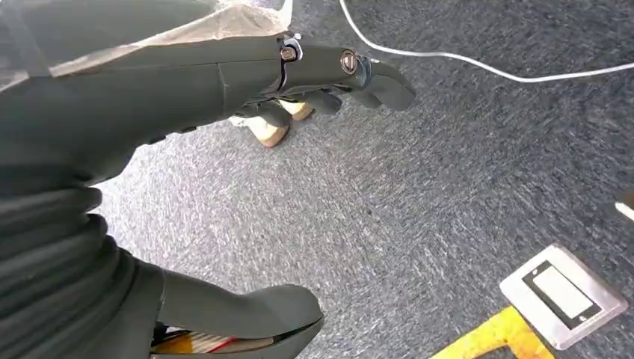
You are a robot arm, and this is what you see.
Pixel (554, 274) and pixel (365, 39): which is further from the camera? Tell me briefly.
Pixel (365, 39), it's more distant.
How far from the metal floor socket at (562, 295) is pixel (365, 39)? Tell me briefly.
They're about 77.3 cm apart.
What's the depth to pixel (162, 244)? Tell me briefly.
About 106.5 cm.
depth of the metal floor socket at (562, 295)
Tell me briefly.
About 48.0 cm from the camera.
